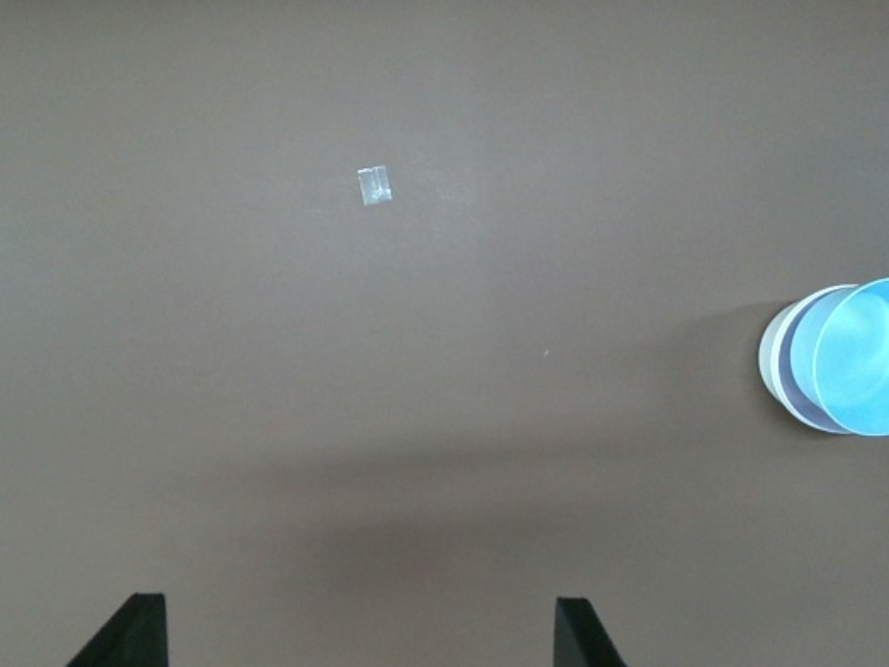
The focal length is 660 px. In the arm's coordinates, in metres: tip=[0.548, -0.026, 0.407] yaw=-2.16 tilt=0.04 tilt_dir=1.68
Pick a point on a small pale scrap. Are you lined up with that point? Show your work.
Small pale scrap: at (374, 179)
Spot straight below the gripper: (409, 379)
Error right in the picture: about -0.025 m
Error up in the picture: about 0.167 m
Picture right, in the arm's axes = (cos(yaw), sin(yaw)) = (cos(-2.16), sin(-2.16)) = (-0.556, -0.831)
Picture up, in the arm's axes = (-sin(yaw), cos(yaw)) = (0.831, -0.556)
Move = error right * picture right + error up * picture up = -0.025 * (-0.556, -0.831) + 0.167 * (0.831, -0.556) = (0.153, -0.072) m
Target = tip + move = (0.548, -0.026) + (0.153, -0.072) = (0.701, -0.098) m
Length of the move = sqrt(0.153^2 + (-0.072)^2) = 0.169 m
Lined up (within 0.02 m)? 0.169 >= 0.02, so no
